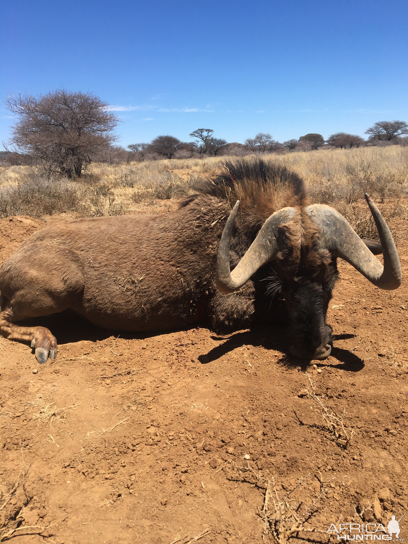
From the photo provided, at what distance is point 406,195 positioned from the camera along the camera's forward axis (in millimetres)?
8984

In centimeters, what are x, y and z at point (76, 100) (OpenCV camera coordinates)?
(-798, -1072, 1945)

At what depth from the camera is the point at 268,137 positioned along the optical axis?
1737 inches

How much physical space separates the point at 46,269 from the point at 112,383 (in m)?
1.57

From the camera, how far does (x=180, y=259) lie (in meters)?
3.82

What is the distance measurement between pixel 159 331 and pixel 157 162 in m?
29.1

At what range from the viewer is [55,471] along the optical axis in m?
2.27

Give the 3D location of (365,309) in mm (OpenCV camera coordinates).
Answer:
(2045, 473, 3932)

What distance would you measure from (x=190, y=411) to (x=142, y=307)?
153cm

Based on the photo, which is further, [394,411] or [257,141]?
[257,141]

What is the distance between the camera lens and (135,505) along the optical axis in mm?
1992

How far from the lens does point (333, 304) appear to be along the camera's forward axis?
4172mm

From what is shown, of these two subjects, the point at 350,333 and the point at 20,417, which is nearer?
the point at 20,417

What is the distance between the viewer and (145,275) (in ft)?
12.5

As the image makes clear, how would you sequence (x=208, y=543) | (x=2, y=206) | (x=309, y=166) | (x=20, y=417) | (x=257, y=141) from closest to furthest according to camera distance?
1. (x=208, y=543)
2. (x=20, y=417)
3. (x=2, y=206)
4. (x=309, y=166)
5. (x=257, y=141)

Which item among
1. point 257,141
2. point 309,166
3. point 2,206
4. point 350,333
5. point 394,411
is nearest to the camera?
point 394,411

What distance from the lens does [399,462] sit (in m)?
2.01

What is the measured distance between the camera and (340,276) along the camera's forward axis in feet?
16.4

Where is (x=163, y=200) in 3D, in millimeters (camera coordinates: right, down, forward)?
(-1445, -2547, 11094)

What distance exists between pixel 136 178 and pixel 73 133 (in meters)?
5.29

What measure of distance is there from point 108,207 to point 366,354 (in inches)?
326

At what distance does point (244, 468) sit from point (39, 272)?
119 inches

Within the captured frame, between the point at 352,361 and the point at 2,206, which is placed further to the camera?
the point at 2,206
